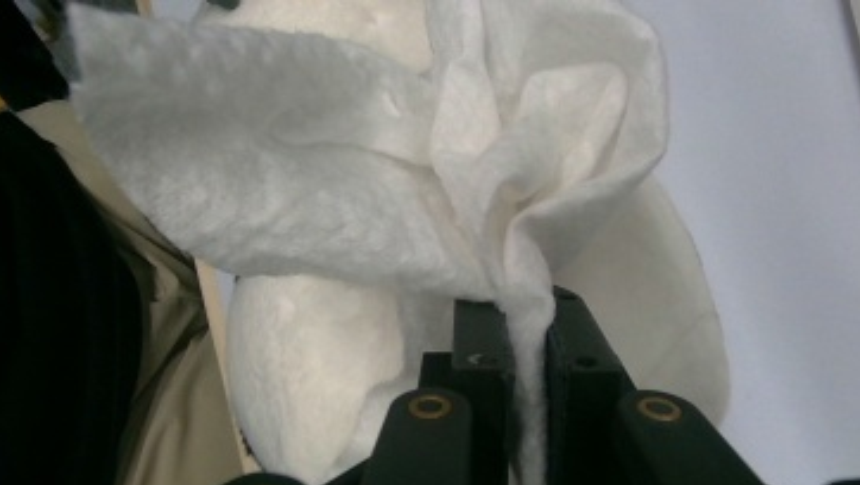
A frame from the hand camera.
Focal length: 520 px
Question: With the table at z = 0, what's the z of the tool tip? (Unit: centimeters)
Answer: 12.0 centimetres

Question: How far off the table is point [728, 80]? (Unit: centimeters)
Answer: 0.0 centimetres

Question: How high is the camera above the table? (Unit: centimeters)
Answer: 23.1 centimetres

